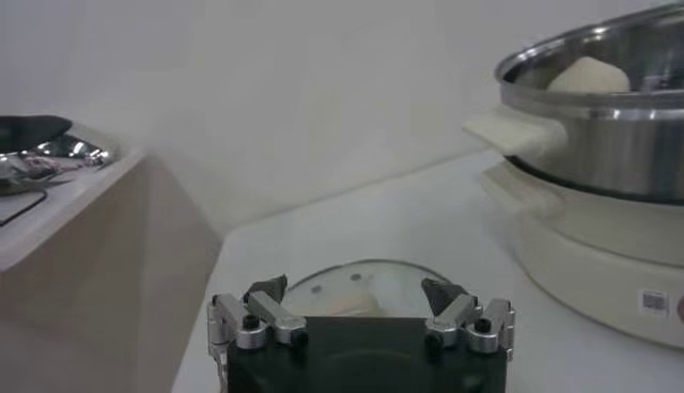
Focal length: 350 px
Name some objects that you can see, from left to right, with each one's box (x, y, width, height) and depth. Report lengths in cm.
1. black object: [0, 115, 73, 39], 54.2 cm
2. shiny metal object: [0, 116, 116, 79], 54.7 cm
3. black object: [228, 317, 279, 76], 11.7 cm
4. glass pot lid: [282, 260, 167, 58], 44.1 cm
5. white electric steamer pot: [464, 5, 220, 343], 25.5 cm
6. shiny metal object: [496, 5, 188, 199], 22.1 cm

